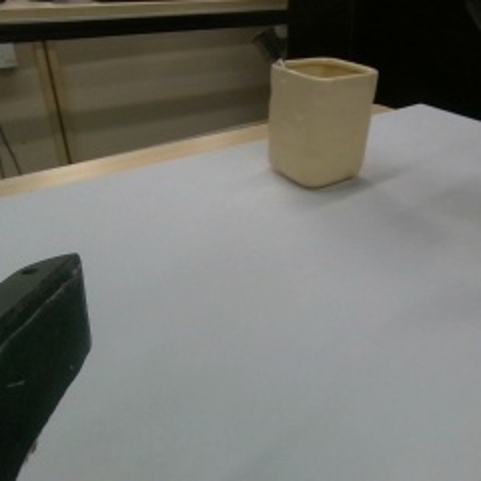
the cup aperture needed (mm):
95
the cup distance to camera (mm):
377
